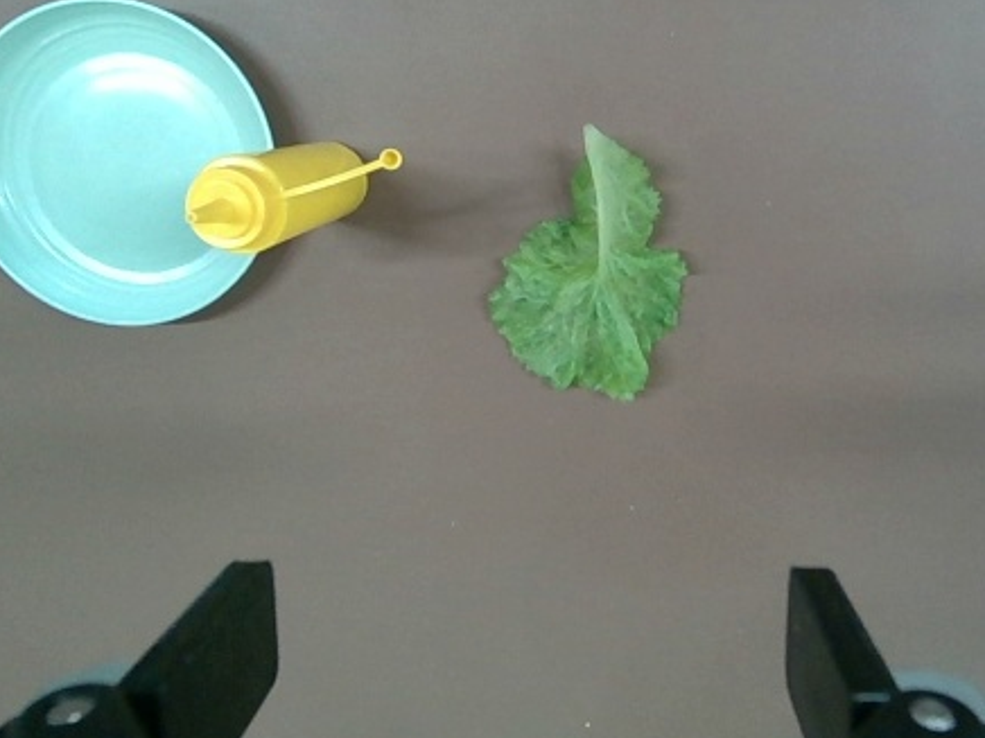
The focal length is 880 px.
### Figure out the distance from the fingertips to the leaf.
15.3 inches

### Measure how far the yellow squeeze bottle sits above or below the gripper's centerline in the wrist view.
up: 2.5 inches

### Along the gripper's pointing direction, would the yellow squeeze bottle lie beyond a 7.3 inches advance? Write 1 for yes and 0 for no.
1

